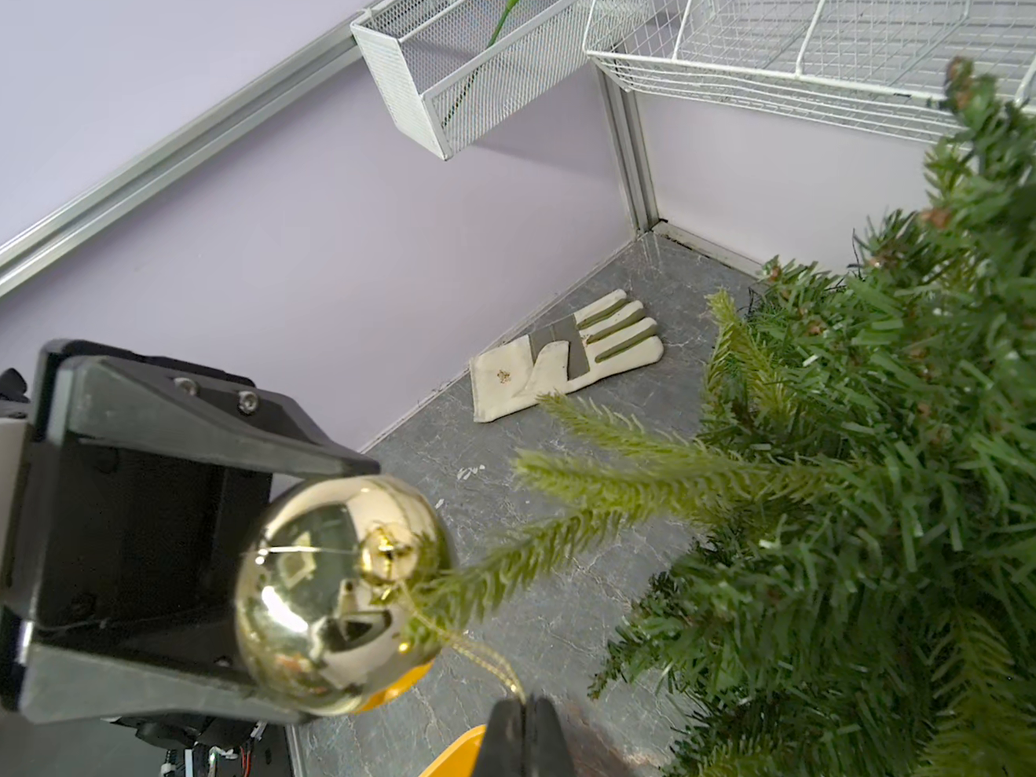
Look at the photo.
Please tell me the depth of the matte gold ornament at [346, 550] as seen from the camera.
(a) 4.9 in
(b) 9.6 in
(a)
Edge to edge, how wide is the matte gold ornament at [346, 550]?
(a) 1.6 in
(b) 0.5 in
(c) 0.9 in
(a)
